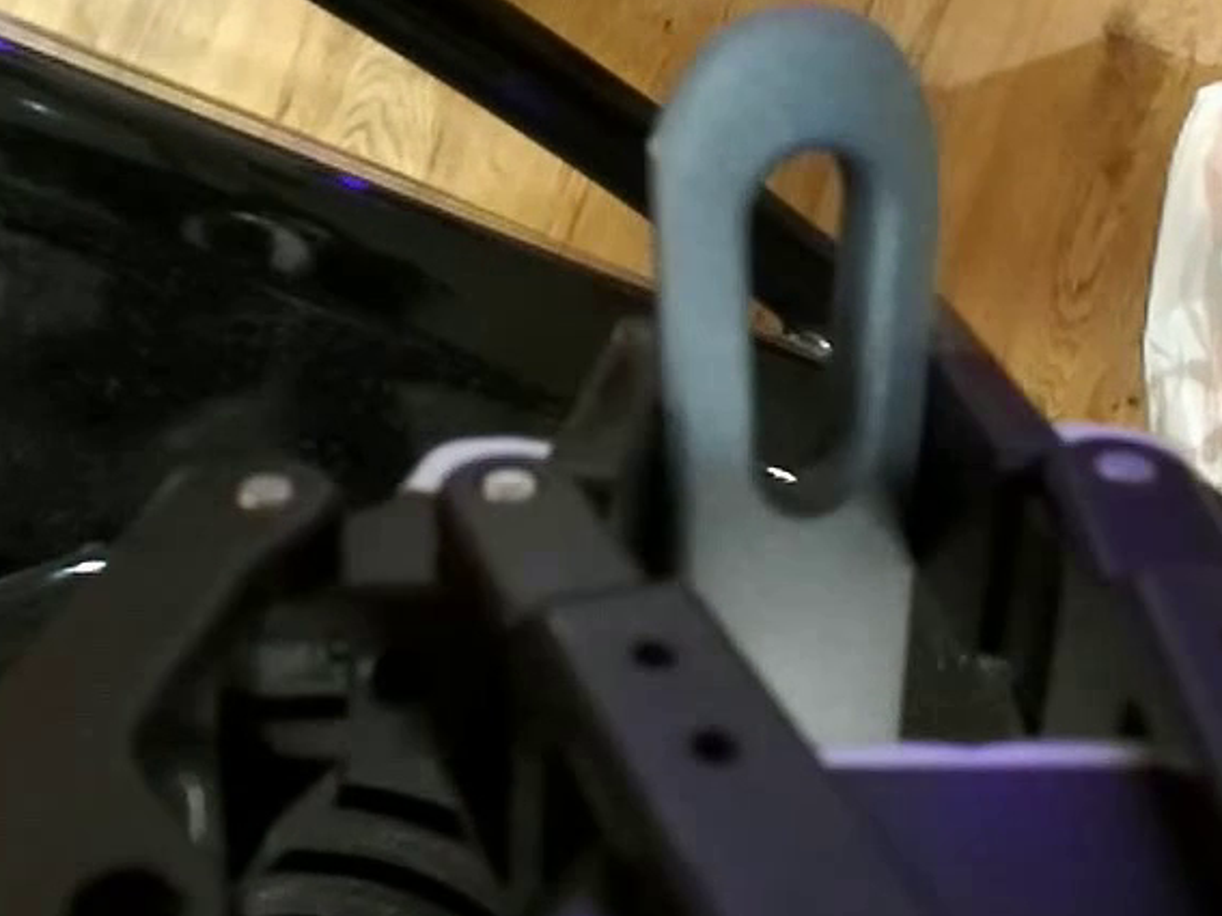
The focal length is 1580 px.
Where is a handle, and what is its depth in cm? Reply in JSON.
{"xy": [802, 628], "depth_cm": 16.0}
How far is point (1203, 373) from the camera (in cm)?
130.3
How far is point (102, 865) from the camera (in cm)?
8.7
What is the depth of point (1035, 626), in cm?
13.4
